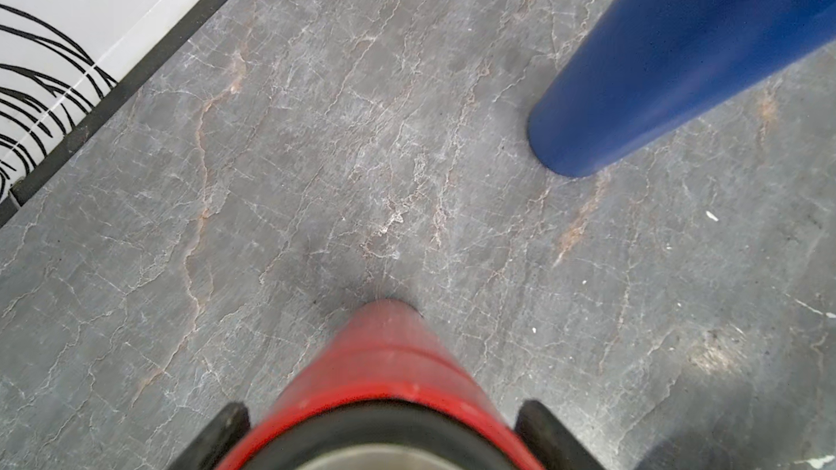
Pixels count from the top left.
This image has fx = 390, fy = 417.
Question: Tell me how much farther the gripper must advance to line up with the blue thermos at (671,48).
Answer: Something like 8.8 cm.

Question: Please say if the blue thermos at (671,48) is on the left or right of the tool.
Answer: Confirmed: right.

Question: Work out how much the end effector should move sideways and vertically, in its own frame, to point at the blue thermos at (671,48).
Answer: It's 10.7 cm to the right and 7.1 cm up.

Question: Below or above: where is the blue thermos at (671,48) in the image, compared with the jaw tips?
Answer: The blue thermos at (671,48) appears above the jaw tips in the image.

